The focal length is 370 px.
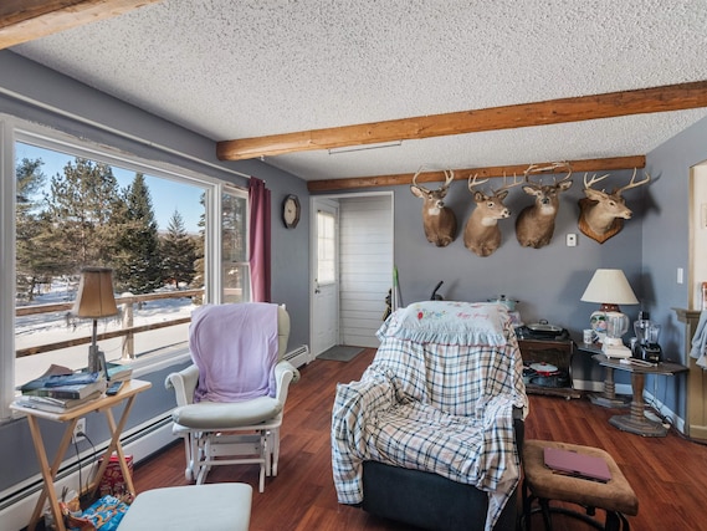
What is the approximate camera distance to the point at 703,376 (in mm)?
2861

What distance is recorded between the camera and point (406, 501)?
178cm

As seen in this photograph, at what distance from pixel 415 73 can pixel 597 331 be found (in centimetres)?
297

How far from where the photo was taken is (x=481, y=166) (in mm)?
4099

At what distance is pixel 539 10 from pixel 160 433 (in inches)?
126

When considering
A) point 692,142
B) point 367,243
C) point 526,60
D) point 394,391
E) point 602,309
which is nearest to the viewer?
point 526,60

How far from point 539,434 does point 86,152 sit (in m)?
3.66

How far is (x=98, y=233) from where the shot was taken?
7.89ft

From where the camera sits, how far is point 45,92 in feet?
6.12

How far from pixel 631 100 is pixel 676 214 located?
144 centimetres

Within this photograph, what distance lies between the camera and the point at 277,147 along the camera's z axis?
9.80ft

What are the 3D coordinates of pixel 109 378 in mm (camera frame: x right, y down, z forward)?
(-1286, 597, 1906)

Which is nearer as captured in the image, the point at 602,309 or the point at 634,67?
the point at 634,67

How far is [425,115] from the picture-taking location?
260 cm

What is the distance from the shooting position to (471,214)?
4.21m

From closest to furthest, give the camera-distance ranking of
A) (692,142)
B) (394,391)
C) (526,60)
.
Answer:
1. (526,60)
2. (394,391)
3. (692,142)

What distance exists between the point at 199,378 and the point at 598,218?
384 centimetres

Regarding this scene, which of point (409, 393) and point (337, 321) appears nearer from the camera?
point (409, 393)

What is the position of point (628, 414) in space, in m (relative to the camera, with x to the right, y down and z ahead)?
(2.34, 1.28, 3.28)

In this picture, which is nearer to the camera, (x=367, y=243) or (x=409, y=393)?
(x=409, y=393)

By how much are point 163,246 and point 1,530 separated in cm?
185

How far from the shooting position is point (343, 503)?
1883 mm

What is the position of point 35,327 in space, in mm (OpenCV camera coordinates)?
(-1862, 364, 2095)
